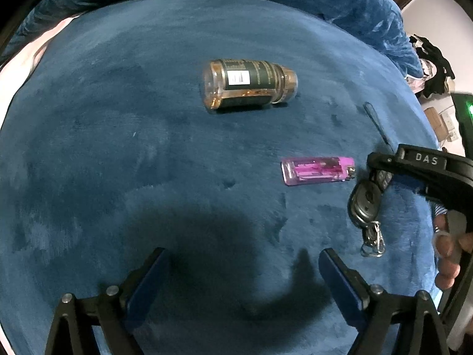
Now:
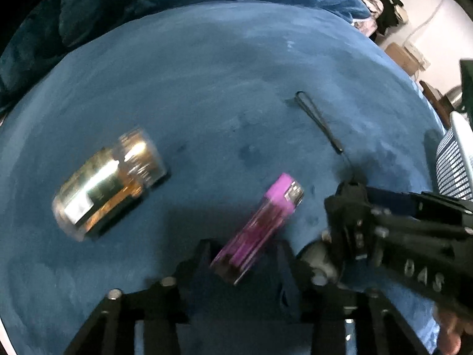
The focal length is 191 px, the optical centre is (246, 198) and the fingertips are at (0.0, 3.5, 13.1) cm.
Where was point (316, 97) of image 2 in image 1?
[375, 111]
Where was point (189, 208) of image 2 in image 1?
[299, 127]
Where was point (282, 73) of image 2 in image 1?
[354, 88]
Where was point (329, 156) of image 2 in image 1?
[379, 143]
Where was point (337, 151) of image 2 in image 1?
[386, 142]
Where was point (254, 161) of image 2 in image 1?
[338, 124]
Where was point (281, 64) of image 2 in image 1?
[354, 82]
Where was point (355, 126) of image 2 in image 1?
[391, 139]
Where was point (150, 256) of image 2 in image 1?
[265, 141]
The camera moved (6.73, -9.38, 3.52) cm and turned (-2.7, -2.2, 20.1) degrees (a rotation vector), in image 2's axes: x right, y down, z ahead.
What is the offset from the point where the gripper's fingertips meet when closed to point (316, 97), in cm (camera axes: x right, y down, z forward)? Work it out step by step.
Same point in image 1: (375, 111)
Lens distortion: too large to triangulate
Depth ≈ 17.3 cm
Right of the camera ≈ 7.5 cm
Down from the camera ≈ -10.7 cm
Offset = (right, down, depth) - fingertips = (7.5, -10.7, 17.3) - (0.0, 3.5, 13.1) = (7.5, -14.2, 4.2) cm
If I closed now, would that point be between the fingertips? no
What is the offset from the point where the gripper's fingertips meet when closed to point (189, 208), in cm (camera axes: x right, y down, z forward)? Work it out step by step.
Same point in image 1: (299, 127)
Lens distortion: too large to triangulate
Depth ≈ 12.4 cm
Right of the camera = (x - centre x) * depth / focal length = (189 - 246) * 12.4 / 191 = -3.7 cm
Down from the camera = (y - centre y) * depth / focal length = (208 - 198) * 12.4 / 191 = 0.6 cm
Offset = (right, down, depth) - fingertips = (-3.7, 0.6, 12.4) - (0.0, 3.5, 13.1) = (-3.7, -2.9, -0.7) cm
If I closed now, would that point be between the fingertips? no
